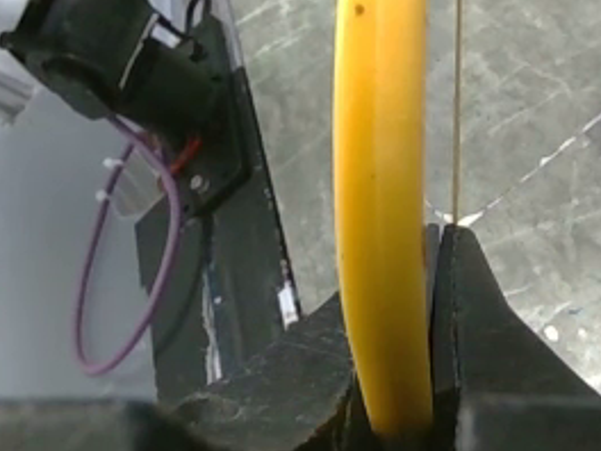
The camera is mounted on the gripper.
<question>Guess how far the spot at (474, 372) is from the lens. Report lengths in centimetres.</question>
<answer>~8.6 centimetres</answer>
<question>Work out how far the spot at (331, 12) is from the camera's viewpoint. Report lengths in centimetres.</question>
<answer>~64.6 centimetres</answer>
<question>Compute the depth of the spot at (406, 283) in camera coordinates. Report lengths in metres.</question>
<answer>~0.073 metres</answer>
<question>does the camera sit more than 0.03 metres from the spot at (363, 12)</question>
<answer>yes</answer>
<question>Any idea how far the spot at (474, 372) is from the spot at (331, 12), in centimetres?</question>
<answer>~58.5 centimetres</answer>
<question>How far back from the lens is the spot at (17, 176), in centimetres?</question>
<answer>~91.1 centimetres</answer>
